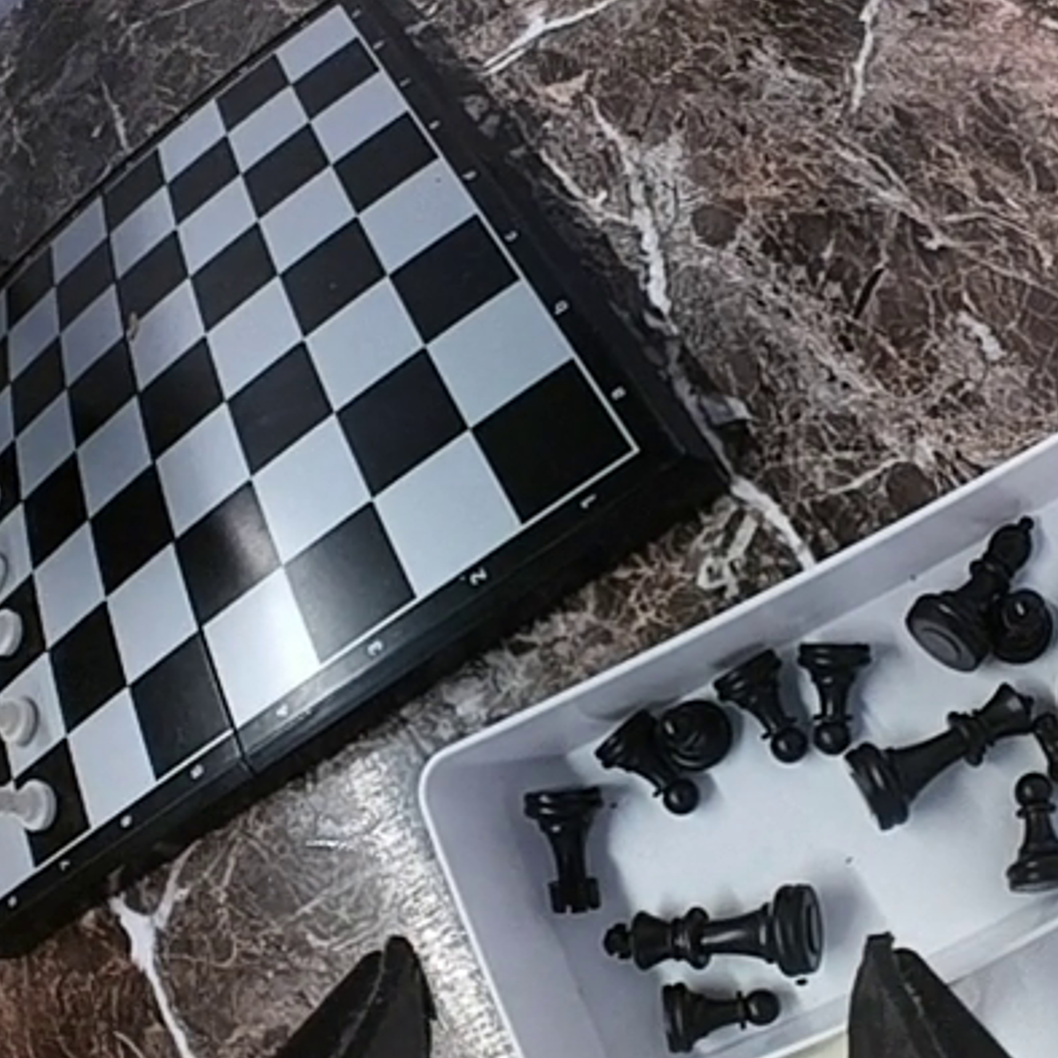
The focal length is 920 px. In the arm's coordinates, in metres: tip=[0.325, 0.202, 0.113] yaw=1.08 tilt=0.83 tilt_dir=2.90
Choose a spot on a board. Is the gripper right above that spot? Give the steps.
Board: pixel (304, 409)
Where the gripper would land: (753, 933)
Gap right in the picture ≈ -0.122 m
Gap up in the picture ≈ 0.134 m
Picture right, in the arm's axes = (cos(yaw), sin(yaw)) = (cos(1.08), sin(1.08)) = (0.471, 0.882)
Picture up, in the arm's axes = (-sin(yaw), cos(yaw)) = (-0.882, 0.471)
Move = gap right × picture right + gap up × picture up = -0.122 × (0.471, 0.882) + 0.134 × (-0.882, 0.471) = (-0.176, -0.044) m
Target = tip + move = (0.325, 0.202) + (-0.176, -0.044) = (0.149, 0.158) m
Length of the move = √((-0.176)² + (-0.044)²) = 0.181 m
Lined up (within 0.02 m)? 0.181 ≥ 0.02, so no
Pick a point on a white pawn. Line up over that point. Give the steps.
White pawn: pixel (12, 715)
Where the gripper would land: (753, 933)
Gap right in the picture ≈ -0.227 m
Gap up in the picture ≈ 0.045 m
Picture right, in the arm's axes = (cos(yaw), sin(yaw)) = (cos(1.08), sin(1.08)) = (0.471, 0.882)
Picture up, in the arm's axes = (-sin(yaw), cos(yaw)) = (-0.882, 0.471)
Move = gap right × picture right + gap up × picture up = -0.227 × (0.471, 0.882) + 0.045 × (-0.882, 0.471) = (-0.147, -0.179) m
Target = tip + move = (0.325, 0.202) + (-0.147, -0.179) = (0.178, 0.023) m
Length of the move = √((-0.147)² + (-0.179)²) = 0.232 m
Lined up before the move (within 0.02 m)? 0.232 ≥ 0.02, so no
